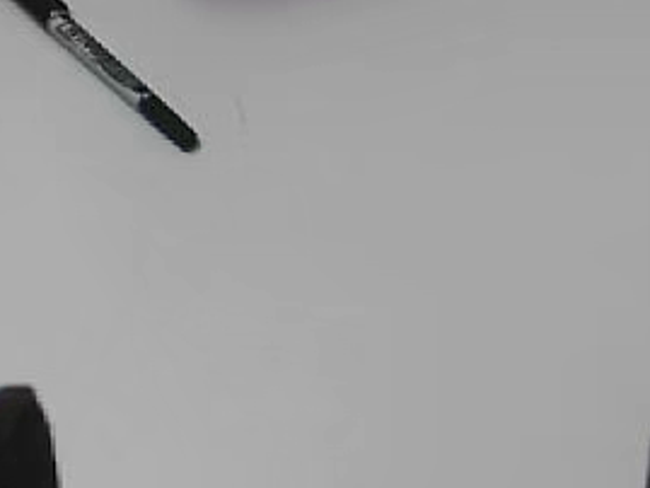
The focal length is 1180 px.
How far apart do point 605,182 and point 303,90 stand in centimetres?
12.4

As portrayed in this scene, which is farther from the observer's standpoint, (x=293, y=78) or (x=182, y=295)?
(x=293, y=78)

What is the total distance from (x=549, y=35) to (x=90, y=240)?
200 mm

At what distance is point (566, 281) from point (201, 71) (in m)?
0.17

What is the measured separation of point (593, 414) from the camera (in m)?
0.38

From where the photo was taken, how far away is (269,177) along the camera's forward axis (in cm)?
44.6

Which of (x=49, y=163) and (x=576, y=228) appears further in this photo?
(x=49, y=163)

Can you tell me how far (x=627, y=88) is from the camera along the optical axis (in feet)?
1.50

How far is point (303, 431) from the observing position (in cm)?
38.3

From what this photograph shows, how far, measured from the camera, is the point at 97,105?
1.558ft

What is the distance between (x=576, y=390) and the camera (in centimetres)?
38.3

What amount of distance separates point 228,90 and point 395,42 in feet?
0.23

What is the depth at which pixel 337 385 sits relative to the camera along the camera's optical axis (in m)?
0.39

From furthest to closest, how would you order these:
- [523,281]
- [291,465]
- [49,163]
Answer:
[49,163], [523,281], [291,465]

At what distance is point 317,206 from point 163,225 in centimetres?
5.7

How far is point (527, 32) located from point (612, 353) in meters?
0.15

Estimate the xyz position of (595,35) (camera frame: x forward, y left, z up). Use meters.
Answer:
(0.475, -0.109, 0.085)

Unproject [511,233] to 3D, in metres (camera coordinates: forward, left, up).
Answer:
(0.421, -0.067, 0.004)

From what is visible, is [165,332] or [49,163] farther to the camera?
[49,163]

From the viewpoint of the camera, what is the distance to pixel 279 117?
0.46m

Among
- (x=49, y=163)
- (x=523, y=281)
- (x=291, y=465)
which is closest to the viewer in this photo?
(x=291, y=465)

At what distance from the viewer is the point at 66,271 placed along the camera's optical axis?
429mm

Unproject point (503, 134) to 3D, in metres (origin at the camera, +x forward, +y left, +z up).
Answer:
(0.449, -0.068, 0.042)
